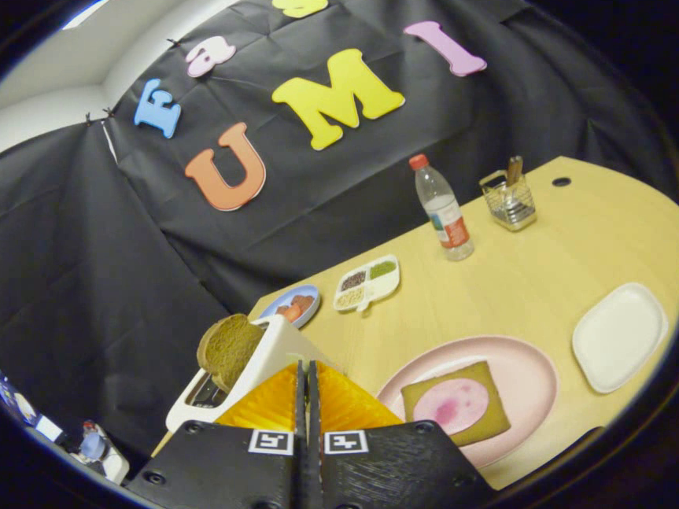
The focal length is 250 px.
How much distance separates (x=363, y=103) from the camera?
2.271 feet

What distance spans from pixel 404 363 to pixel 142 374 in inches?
34.36

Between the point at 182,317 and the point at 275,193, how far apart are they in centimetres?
64.8

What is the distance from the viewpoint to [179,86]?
2.186ft

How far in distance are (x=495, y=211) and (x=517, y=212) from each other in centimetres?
6.2

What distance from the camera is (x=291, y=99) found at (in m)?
0.704

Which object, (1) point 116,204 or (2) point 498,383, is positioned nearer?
(2) point 498,383

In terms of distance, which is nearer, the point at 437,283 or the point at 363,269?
the point at 437,283

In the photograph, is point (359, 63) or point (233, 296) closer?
point (359, 63)

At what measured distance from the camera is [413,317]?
41.4cm

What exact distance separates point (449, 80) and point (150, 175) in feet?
4.080

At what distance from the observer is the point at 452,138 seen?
69.7cm

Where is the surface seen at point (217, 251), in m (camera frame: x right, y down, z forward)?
(-0.482, -0.013, 0.927)

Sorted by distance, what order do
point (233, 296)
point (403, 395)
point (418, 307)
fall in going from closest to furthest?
point (403, 395)
point (418, 307)
point (233, 296)

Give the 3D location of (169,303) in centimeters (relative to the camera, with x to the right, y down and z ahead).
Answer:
(-64.2, 21.9, 79.3)

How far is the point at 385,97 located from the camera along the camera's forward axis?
67.3cm

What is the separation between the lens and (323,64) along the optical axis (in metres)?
0.629

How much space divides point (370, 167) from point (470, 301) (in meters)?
0.598

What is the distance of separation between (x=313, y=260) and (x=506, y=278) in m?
0.688

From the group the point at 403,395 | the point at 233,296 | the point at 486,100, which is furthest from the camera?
the point at 233,296

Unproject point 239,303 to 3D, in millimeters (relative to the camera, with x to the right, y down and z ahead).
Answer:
(-426, 244, 1016)

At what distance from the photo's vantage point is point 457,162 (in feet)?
2.403

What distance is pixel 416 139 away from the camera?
2.366ft
